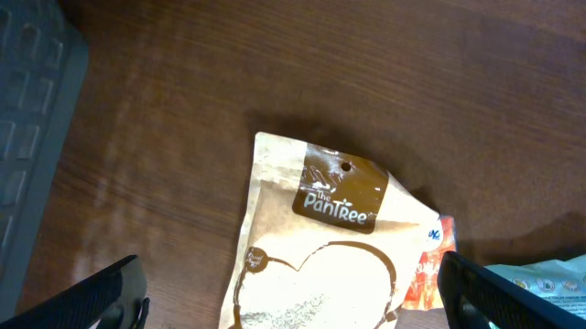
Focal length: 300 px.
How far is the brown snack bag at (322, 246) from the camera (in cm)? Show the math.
Physical span ≈ 15.1 cm
Endpoints: (241, 230), (416, 265)
Span in pixels = sqrt((416 - 241)^2 + (265 - 230)^2) = 178 px
Distance from the camera = focal length * physical span / span in pixels = 300 * 15.1 / 178 = 25.4 cm
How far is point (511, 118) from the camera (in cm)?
27.0
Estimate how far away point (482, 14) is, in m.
0.274
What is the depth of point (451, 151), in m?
0.270
